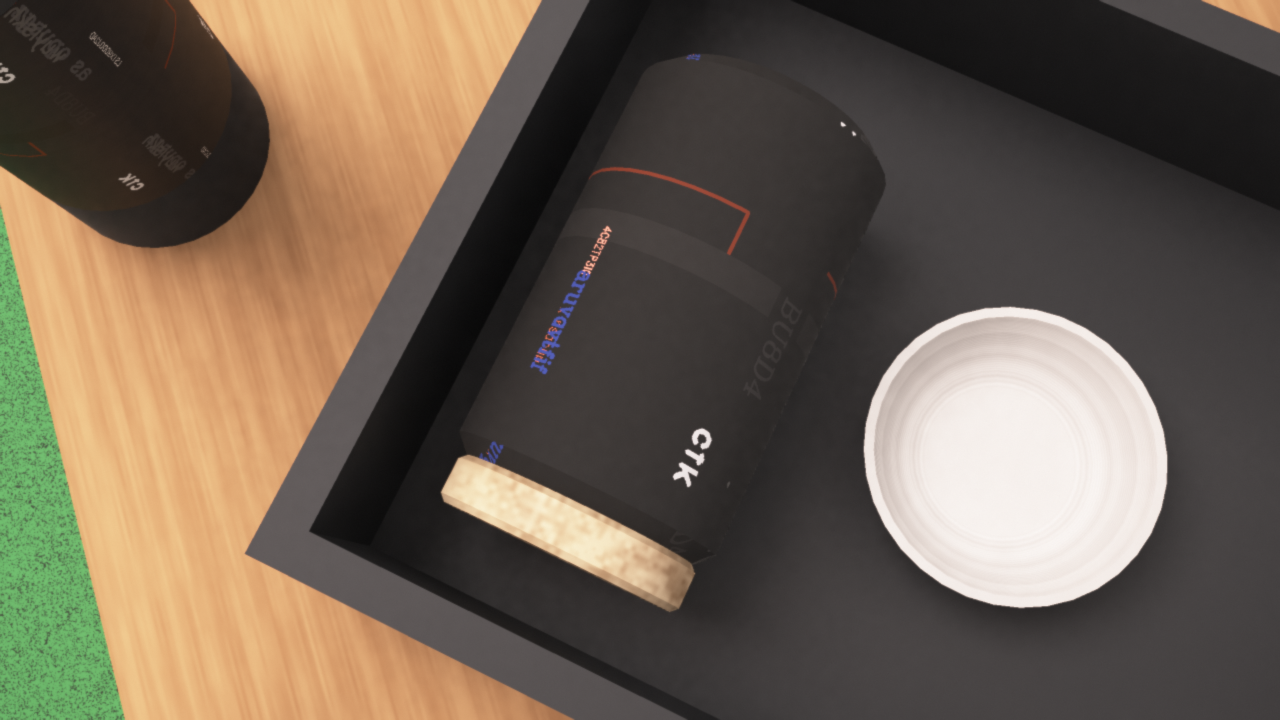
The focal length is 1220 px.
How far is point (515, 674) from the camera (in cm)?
32.0
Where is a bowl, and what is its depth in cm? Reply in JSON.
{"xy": [1015, 457], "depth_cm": 39.8}
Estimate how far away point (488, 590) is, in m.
0.395
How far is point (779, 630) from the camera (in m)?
0.392
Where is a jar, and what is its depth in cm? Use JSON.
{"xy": [669, 324], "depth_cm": 32.7}
